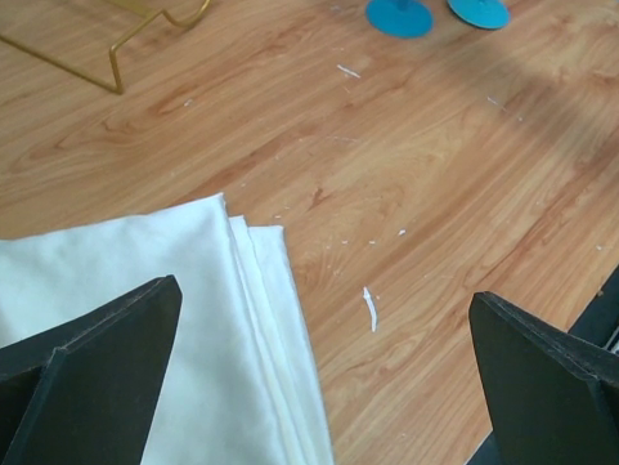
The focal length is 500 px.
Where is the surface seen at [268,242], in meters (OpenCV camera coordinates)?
(-0.029, 0.007, 0.359)

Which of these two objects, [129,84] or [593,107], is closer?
[129,84]

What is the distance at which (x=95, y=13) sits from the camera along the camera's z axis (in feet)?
1.631

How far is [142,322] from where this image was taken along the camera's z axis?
12.2 cm

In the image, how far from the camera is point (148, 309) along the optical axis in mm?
126

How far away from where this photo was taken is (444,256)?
0.381m

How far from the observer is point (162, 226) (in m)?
0.346

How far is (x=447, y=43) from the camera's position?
527 millimetres

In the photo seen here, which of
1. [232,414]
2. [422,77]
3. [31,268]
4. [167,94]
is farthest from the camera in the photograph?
[422,77]

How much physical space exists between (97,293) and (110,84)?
8.30 inches

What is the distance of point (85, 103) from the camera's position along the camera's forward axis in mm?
432

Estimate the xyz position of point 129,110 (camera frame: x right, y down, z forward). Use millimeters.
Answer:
(-153, -104, 432)

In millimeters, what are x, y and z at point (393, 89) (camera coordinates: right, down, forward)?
(80, -137, 479)

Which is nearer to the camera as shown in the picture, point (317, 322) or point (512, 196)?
point (317, 322)

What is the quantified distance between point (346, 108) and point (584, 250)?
9.26 inches

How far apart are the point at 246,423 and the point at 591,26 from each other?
0.583 metres

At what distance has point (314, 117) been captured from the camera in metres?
0.448

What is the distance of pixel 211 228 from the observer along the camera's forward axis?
13.54 inches

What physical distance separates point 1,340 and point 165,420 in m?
0.111

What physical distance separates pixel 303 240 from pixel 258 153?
0.297 ft

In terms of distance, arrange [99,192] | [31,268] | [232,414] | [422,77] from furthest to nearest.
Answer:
[422,77] > [99,192] > [31,268] > [232,414]

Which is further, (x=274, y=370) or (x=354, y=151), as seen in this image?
(x=354, y=151)

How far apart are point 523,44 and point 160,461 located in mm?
528
